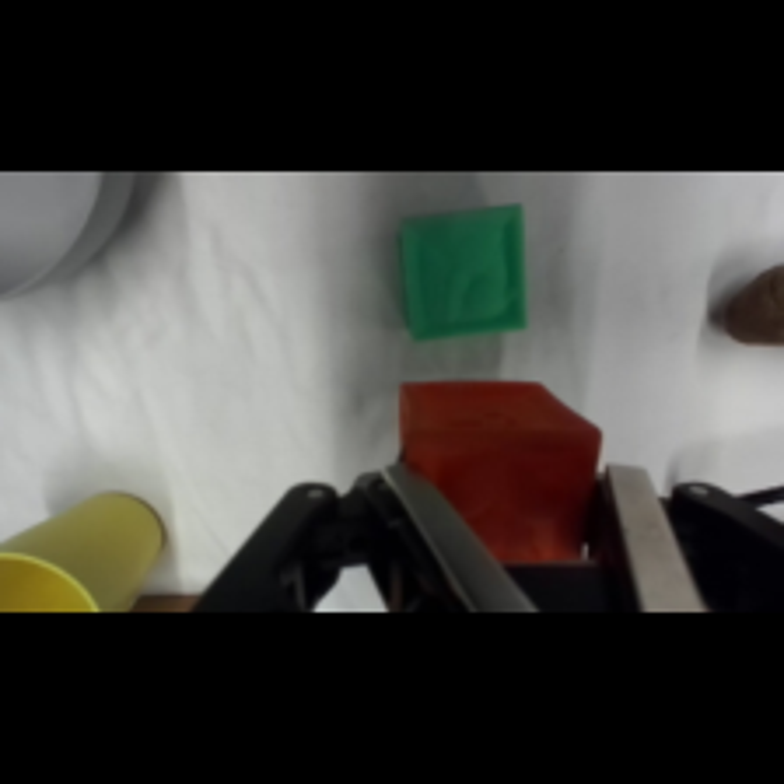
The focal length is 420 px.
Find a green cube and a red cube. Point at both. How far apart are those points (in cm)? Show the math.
Green cube: pixel (463, 271), depth ≈ 19.0 cm
Red cube: pixel (498, 463), depth ≈ 11.4 cm
Offset across the image ≈ 7.5 cm
Depth offset = 19.0 - 11.4 = 7.6 cm
Total distance = √(offset across the image² + depth offset²) = √(7.5² + 7.6²) = 10.7 cm
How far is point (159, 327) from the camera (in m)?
0.246
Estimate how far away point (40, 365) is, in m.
0.250
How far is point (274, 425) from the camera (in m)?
0.262
